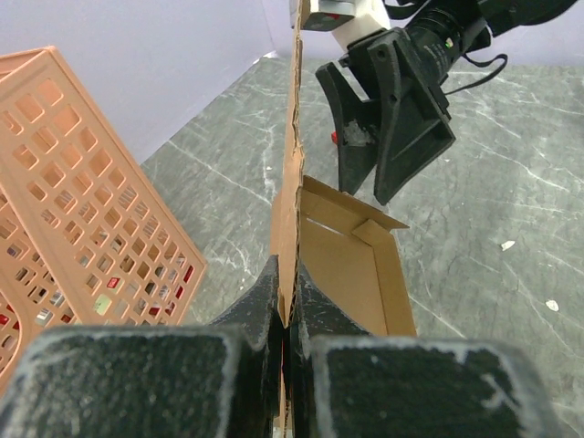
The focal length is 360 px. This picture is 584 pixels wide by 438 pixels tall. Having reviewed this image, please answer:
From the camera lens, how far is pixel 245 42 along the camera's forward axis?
2.618ft

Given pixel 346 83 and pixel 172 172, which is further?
pixel 172 172

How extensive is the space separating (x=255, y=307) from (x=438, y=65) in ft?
0.92

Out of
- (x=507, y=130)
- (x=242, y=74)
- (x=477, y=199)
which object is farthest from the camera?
(x=242, y=74)

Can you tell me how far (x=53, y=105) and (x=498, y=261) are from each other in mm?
410

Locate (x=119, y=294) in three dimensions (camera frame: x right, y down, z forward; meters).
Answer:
(-0.153, 0.065, 0.317)

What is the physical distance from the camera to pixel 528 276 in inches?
13.27

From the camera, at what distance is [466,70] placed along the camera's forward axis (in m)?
0.59

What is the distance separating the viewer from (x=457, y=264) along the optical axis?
364mm

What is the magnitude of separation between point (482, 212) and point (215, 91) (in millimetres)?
593

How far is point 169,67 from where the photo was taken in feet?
2.18

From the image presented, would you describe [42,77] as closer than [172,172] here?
Yes

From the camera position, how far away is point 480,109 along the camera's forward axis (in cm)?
51.7

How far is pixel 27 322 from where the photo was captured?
31.5cm

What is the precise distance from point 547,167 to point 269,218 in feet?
1.12

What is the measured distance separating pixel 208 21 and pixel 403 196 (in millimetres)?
544

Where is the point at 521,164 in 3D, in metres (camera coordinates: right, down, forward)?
(0.280, -0.069, 0.430)

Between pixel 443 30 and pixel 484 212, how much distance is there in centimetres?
20.2

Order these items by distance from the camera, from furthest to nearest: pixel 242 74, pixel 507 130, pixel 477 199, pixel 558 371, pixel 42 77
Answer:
pixel 242 74
pixel 507 130
pixel 477 199
pixel 558 371
pixel 42 77

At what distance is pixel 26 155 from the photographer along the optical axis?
0.777ft

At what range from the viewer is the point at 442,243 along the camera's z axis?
38.5 cm

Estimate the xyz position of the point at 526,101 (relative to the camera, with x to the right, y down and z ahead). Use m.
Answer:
(0.337, -0.171, 0.504)

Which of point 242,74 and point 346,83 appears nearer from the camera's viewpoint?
point 346,83
